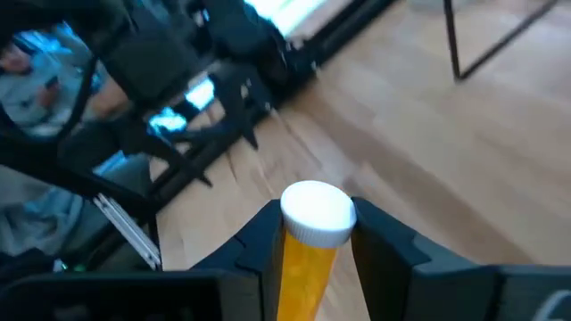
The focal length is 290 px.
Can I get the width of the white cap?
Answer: 2.4 cm
